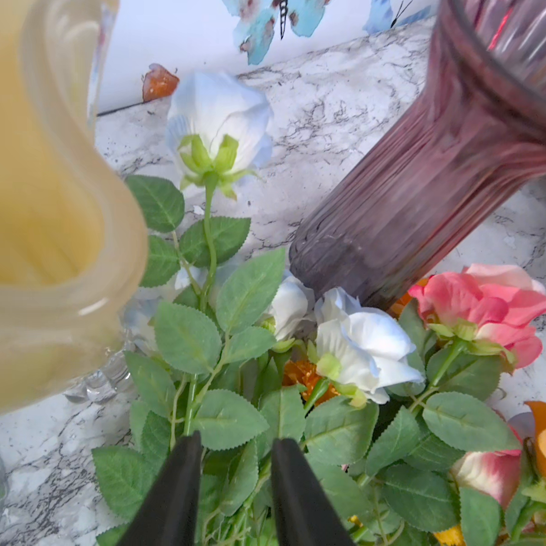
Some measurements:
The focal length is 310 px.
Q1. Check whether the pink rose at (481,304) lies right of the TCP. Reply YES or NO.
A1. YES

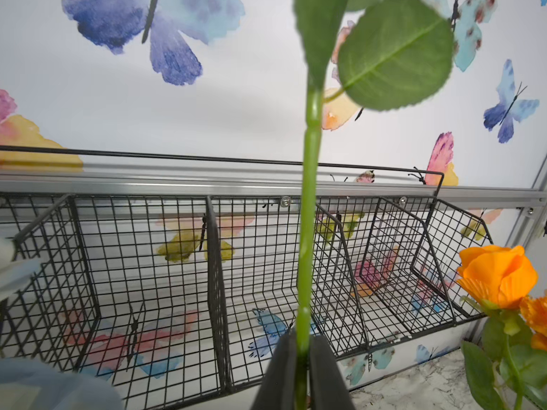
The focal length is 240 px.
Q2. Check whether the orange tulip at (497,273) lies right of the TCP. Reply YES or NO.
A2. YES

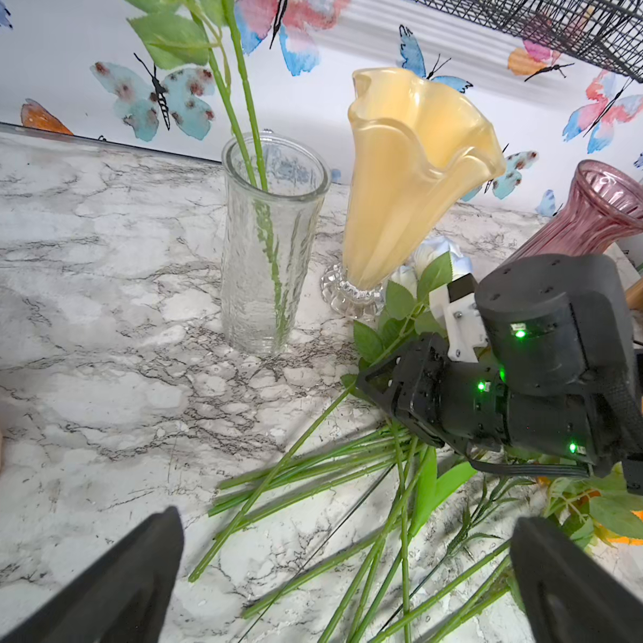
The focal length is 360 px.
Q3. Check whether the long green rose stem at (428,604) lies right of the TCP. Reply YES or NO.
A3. YES

